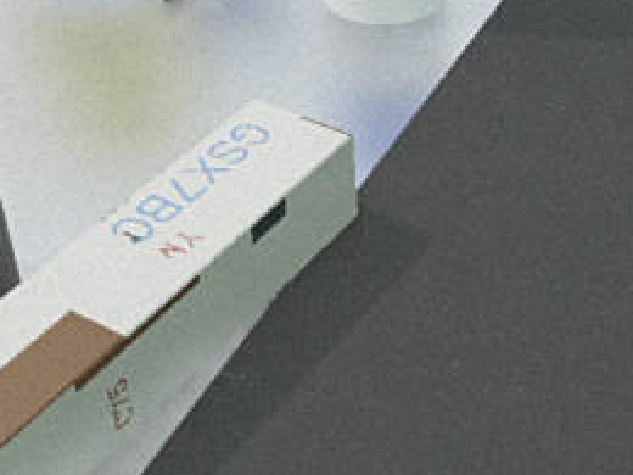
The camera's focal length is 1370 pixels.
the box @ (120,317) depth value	43.2 centimetres.
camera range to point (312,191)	48.9 centimetres.
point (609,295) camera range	48.1 centimetres.
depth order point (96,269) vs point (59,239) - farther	Point (59,239).
